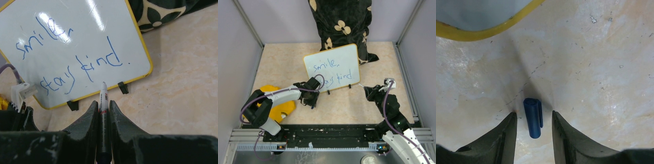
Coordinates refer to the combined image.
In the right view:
**Could you tell me whether the blue marker cap at (533,122) would fit into a gap 1 in wide? Write 1 for yes and 0 for no.**
1

**How far is the blue marker cap at (533,122) from me, looking through this camera in inches?**
5.7

